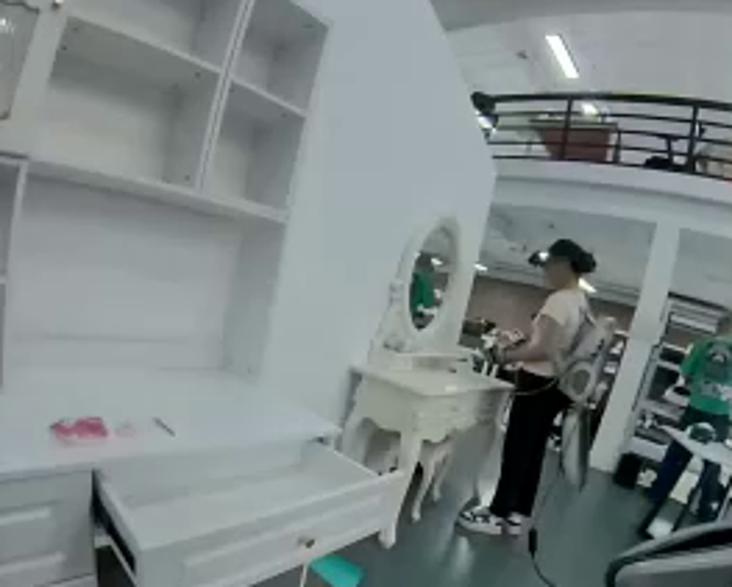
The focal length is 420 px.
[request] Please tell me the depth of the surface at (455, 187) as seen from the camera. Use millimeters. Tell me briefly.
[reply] The range from the camera to the surface at (455, 187) is 2417 millimeters.
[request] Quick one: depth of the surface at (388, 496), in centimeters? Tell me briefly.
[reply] The surface at (388, 496) sits 85.0 centimeters from the camera.
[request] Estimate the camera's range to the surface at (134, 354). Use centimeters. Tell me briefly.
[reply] The distance from the camera to the surface at (134, 354) is 118.8 centimeters.
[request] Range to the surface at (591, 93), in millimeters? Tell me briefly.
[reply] The surface at (591, 93) is at a depth of 4475 millimeters.
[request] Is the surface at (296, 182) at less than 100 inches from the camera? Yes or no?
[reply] yes
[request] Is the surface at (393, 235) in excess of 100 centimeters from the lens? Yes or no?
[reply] yes
